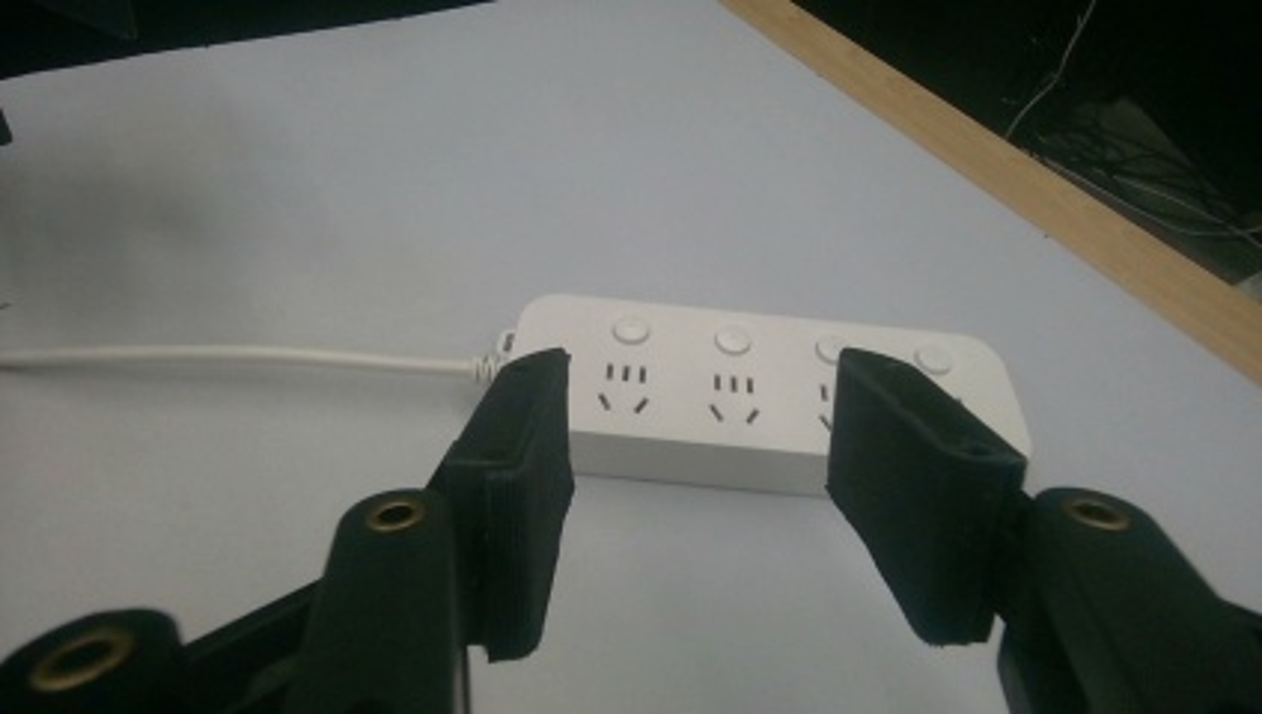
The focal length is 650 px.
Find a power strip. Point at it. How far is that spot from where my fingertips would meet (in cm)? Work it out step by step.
Where the fingertips would meet: pixel (681, 394), depth ≈ 11.2 cm
Power strip: pixel (703, 394), depth ≈ 24.7 cm
Ahead = object depth - fingertip depth = 24.7 - 11.2 = 13.5 cm
Right of the fingertips ≈ 1.9 cm
Down from the fingertips ≈ 0.8 cm
Straight-line distance = √(ahead² + right² + down²) = √(13.5² + 1.9² + 0.8²) = 13.7 cm
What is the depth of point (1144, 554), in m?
0.061
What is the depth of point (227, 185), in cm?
34.6
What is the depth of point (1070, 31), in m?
1.570
